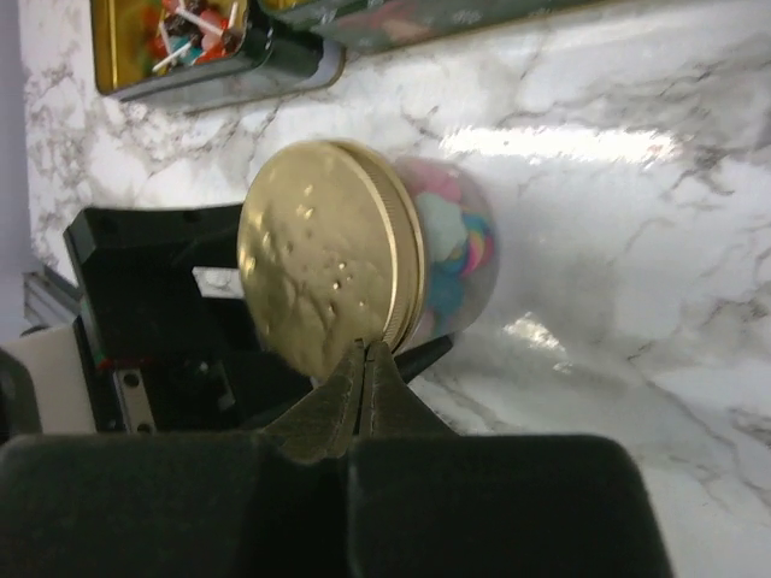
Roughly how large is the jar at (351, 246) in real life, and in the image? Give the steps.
Actual size ≈ 10.1 cm
Opposite edges: (244, 284), (484, 201)
Apparent size = √((484 − 244)² + (284 − 201)²) = 254 px
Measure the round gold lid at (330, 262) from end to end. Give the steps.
Actual size ≈ 7.1 cm
Opposite edges: (283, 150), (363, 339)
Apparent size = √((363 − 283)² + (339 − 150)²) = 205 px
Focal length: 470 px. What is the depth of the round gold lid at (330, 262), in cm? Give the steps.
Distance from the camera = focal length × actual size / apparent size = 470 × 7.1 / 205 = 16.3 cm
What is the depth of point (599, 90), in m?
0.158
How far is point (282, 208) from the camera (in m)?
0.168
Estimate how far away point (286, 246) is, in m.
0.170
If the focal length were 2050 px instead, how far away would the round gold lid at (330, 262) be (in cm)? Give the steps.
Distance from the camera = focal length × actual size / apparent size = 2050 × 7.1 / 205 = 71.0 cm
